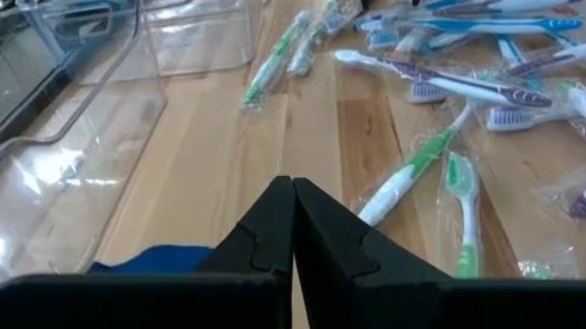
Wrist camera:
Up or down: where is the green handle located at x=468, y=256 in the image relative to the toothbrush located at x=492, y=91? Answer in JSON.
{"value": "down"}
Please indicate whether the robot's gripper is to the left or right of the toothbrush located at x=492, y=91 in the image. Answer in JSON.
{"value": "left"}
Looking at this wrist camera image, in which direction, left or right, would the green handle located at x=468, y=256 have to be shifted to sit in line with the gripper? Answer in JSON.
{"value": "left"}
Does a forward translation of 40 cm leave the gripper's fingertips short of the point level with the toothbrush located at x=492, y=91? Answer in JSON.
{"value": false}
